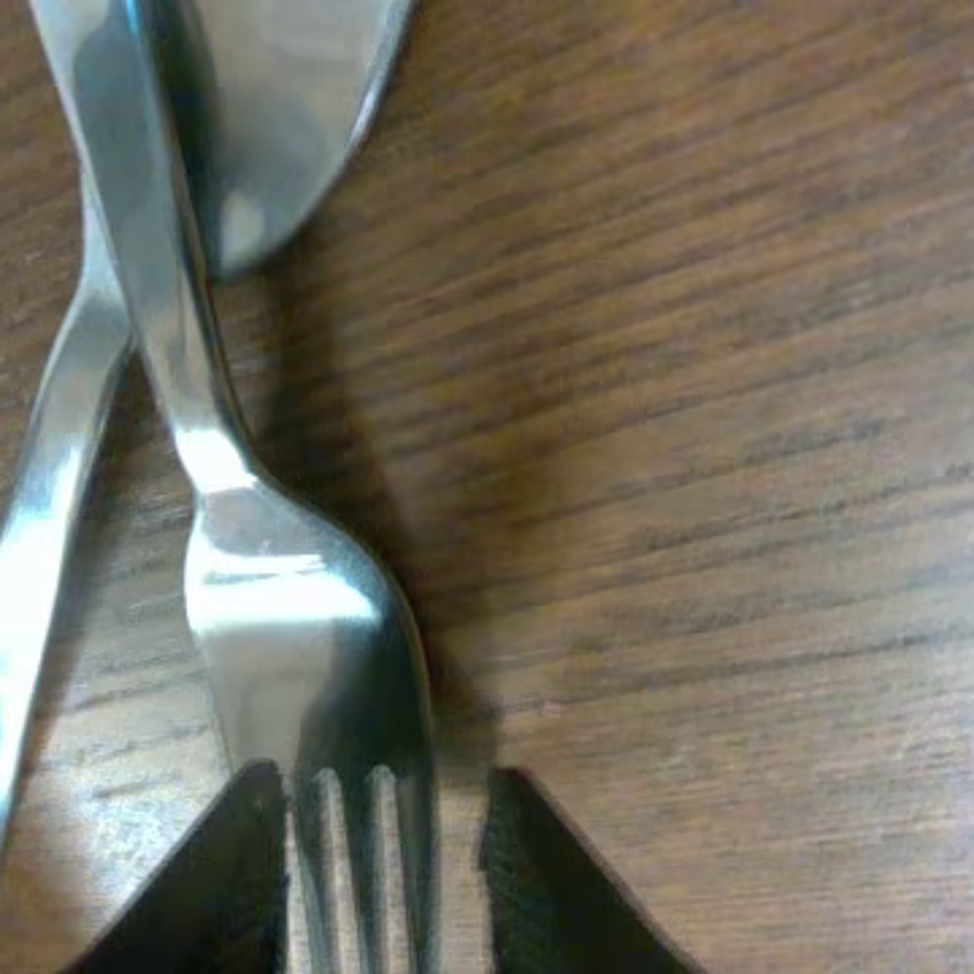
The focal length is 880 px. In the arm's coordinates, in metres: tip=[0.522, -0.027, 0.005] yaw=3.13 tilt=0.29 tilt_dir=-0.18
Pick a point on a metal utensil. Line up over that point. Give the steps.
Metal utensil: at (274, 63)
Where the gripper would land: (395, 765)
Error right in the image ~ -0.012 m
Error up in the image ~ 0.074 m
Image right, in the arm's axes = (cos(yaw), sin(yaw)) = (cos(3.13), sin(3.13)) = (-1.000, 0.012)
Image up, in the arm's axes = (-sin(yaw), cos(yaw)) = (-0.012, -1.000)
Move = error right * image right + error up * image up = -0.012 * (-1.000, 0.012) + 0.074 * (-0.012, -1.000) = (0.011, -0.074) m
New position = tip + move = (0.522, -0.027) + (0.011, -0.074) = (0.533, -0.101) m
Length of the move = sqrt(0.011**2 + (-0.074)**2) = 0.075 m
Lined up already (within 0.02 m)? 0.075 >= 0.02, so no
